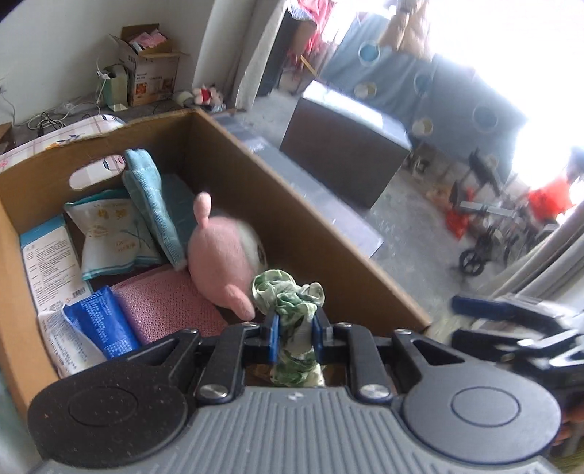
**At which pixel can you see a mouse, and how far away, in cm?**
I can't find the mouse in this picture.

**Point to a green-and-white patterned cloth.**
292,303

**What's the range from the camera to the open cardboard box near 310,233? Tell me briefly.**
That's 26.9cm.

